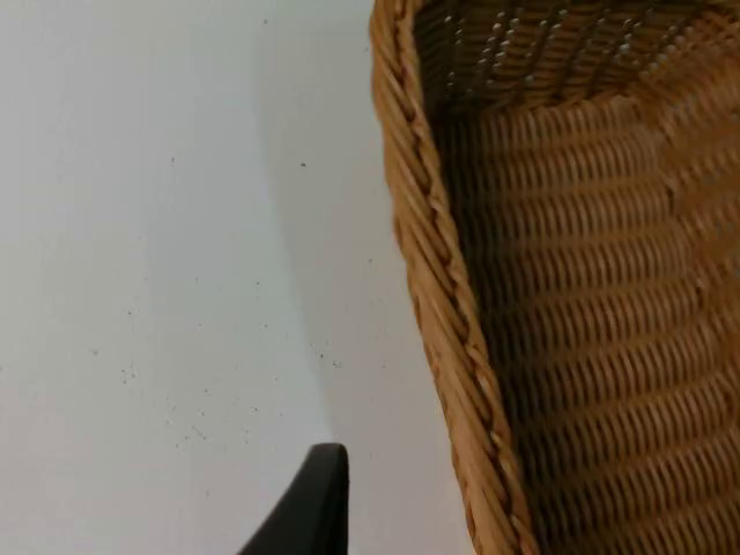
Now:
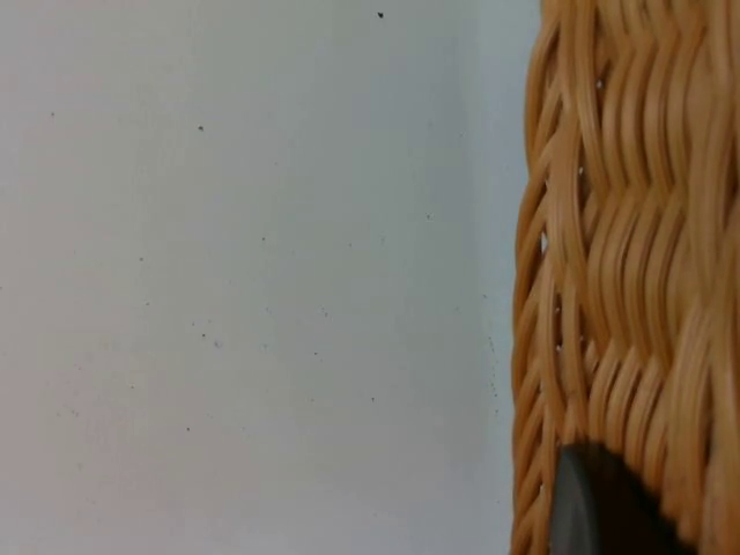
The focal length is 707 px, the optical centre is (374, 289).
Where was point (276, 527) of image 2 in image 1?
out of view
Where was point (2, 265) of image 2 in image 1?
[137, 294]
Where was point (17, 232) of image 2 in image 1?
[150, 264]
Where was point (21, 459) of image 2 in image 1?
[156, 491]
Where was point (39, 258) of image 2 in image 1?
[170, 287]
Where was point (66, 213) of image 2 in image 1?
[193, 244]
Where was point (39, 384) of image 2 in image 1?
[173, 411]
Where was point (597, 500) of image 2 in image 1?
on the gripper
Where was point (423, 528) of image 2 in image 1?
out of view
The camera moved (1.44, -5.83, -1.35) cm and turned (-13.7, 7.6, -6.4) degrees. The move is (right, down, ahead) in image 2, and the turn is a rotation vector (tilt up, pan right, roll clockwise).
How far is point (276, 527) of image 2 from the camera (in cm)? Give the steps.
Same point in image 1: out of view, so can't triangulate
Depth by eye ≈ 29.0 cm
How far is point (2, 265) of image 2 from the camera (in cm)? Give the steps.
Same point in image 1: (137, 294)
Lens distortion: small
With the camera's turn undone = (137, 294) rotated by (13.7, -7.6, 6.4) degrees = (28, 82)
Parallax in y = 82 - 265 = -183 px
Pixels from centre = 82 - 289 = -207 px
Depth = (focal length · move down - pixels from centre · move ahead) / parallax = (707 · (-5.83) - (-207) · (-1.35)) / (-183) = (-4121.81 - 279.45) / (-183) = -4401.26 / (-183) = 24.1 cm
